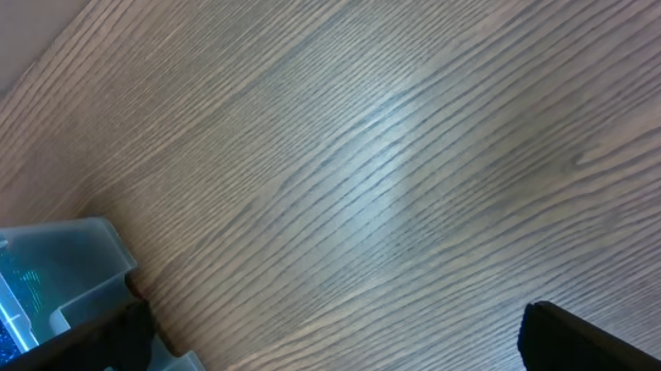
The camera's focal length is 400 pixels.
Prompt: Report the depth value at the surface at column 237, row 200.
A) 158.1 cm B) 37.6 cm C) 18.4 cm D) 77.1 cm
Response: B)

Prompt: How far back from the lens is the surface at column 414, row 50?
A) 45.4 cm B) 32.0 cm C) 64.4 cm
Response: B)

Prompt: I want to know how far the surface at column 414, row 50 is from the surface at column 378, row 104.
A) 5.2 cm B) 10.7 cm C) 7.5 cm
Response: A)

